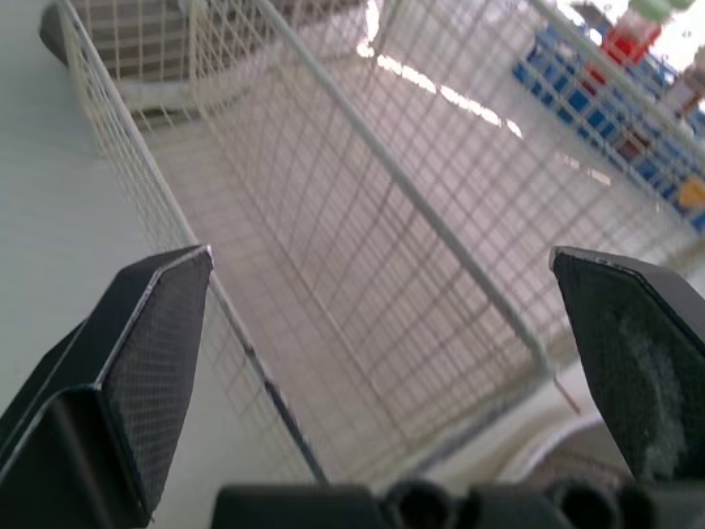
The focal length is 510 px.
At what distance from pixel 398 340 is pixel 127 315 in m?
0.24

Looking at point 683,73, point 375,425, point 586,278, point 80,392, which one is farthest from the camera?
point 683,73

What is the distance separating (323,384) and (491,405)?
0.14 meters

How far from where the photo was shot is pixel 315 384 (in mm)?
275

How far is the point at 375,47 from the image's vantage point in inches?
16.33

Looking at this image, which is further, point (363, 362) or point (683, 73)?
point (683, 73)

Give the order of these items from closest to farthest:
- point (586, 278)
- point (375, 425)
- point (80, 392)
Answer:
point (80, 392), point (586, 278), point (375, 425)

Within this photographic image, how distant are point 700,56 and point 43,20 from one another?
46.8 centimetres

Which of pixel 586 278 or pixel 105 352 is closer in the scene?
pixel 105 352

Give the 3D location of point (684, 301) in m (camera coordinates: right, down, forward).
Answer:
(0.046, 0.005, 0.071)

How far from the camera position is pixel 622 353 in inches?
3.10

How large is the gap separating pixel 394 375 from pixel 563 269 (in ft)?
0.66

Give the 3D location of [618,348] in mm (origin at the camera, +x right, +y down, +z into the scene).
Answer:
(41, 13, 80)

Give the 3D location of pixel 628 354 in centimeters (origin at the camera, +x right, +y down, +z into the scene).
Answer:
(4.2, 1.3, 7.7)

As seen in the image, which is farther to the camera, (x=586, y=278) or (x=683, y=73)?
(x=683, y=73)

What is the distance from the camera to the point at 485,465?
27.7cm

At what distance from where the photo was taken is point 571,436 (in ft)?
0.93

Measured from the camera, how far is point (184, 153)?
1.071 ft

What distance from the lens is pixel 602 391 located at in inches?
3.35

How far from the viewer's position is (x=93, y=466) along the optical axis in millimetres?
62

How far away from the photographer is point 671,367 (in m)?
0.07

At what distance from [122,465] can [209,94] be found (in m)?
0.31
